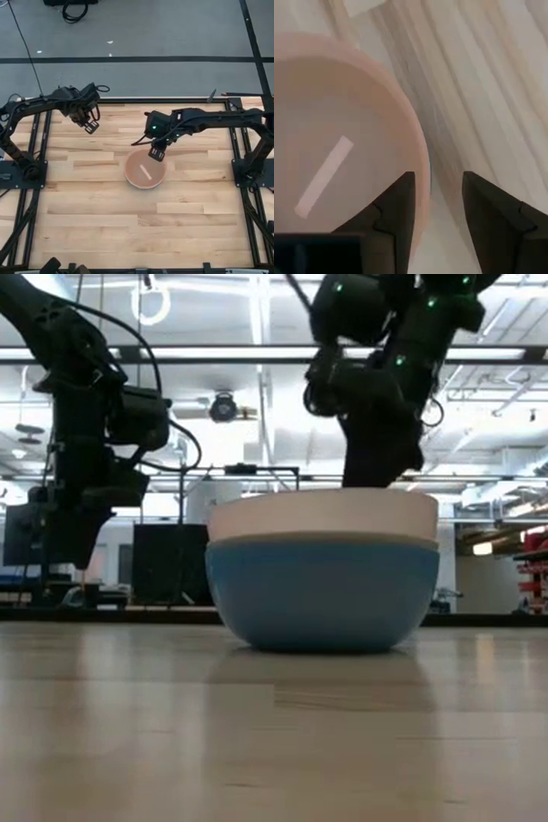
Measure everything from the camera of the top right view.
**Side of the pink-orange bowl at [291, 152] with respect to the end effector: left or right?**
Left

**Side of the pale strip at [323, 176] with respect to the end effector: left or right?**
Left

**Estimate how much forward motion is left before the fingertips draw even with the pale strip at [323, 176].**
About 3.9in

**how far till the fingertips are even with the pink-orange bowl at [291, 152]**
About 4.1in

